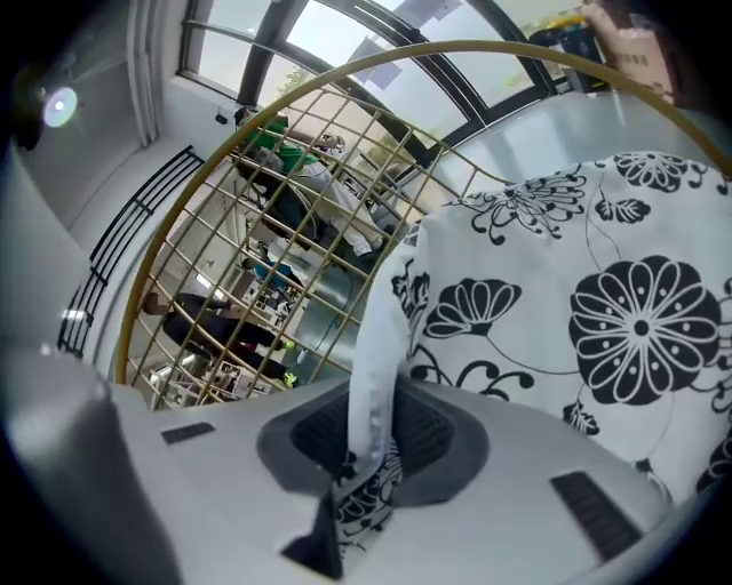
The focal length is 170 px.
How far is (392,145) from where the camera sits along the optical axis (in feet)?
5.728

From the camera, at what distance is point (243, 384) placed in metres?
2.396

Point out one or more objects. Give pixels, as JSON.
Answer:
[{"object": "chair", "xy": [291, 210]}, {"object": "cushion", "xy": [595, 307]}]

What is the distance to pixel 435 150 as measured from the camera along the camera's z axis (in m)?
1.608

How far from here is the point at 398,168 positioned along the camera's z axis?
6.575 ft

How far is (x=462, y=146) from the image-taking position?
135.3cm
